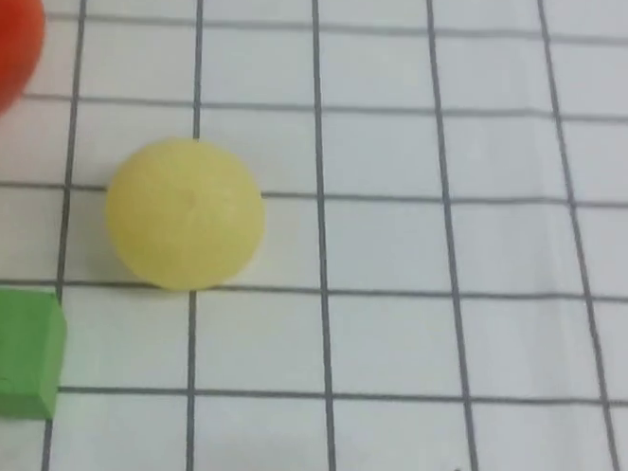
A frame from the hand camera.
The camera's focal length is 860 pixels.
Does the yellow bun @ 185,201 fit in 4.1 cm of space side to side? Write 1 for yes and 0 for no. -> 0
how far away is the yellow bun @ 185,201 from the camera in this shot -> about 28.6 cm
